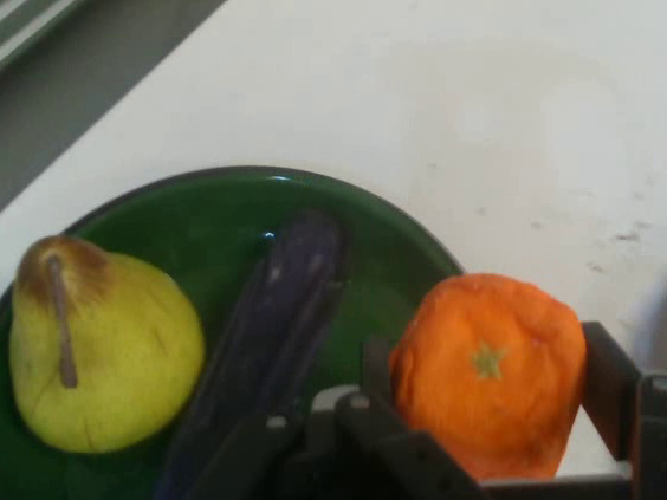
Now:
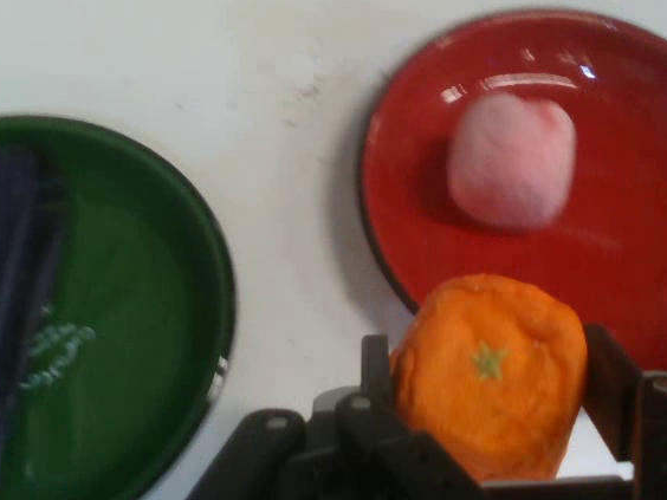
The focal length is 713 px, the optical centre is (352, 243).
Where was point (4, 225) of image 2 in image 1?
[292, 296]
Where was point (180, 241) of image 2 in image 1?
hidden
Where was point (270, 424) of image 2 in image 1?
on the gripper
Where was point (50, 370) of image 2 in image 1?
hidden
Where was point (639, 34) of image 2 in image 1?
out of view
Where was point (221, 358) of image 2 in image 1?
out of view
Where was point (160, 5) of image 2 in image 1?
[487, 99]
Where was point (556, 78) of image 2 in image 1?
out of view
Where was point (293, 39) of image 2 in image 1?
[621, 174]
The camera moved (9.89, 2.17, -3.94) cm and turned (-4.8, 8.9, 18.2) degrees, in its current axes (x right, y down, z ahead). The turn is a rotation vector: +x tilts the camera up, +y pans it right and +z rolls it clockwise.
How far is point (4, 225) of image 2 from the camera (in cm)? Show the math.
Match in image 1: (292, 296)
Lens distortion: small
With the camera's turn undone = (292, 296) rotated by (4.8, -8.9, -18.2) degrees = (191, 272)
Shift in x = 191 - 4 = 187 px
Pixels from centre = 191 - 352 = -161 px
Depth = (focal length · move right - pixels from centre · move ahead) / shift = (713 · 9.89 - (-161) · (-3.94)) / 187 = (7051.57 - 634.34) / 187 = 6417.23 / 187 = 34.3 cm
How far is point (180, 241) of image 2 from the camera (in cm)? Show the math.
Match in image 1: hidden, so can't triangulate
Depth by eye ≈ 37.3 cm
